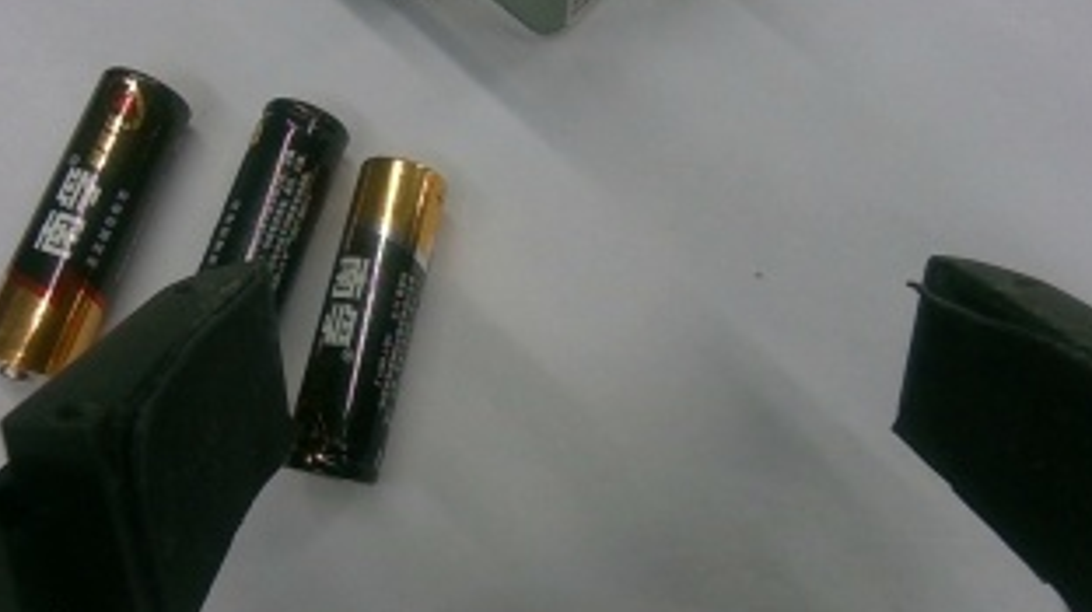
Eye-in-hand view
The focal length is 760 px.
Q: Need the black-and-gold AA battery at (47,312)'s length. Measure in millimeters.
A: 49
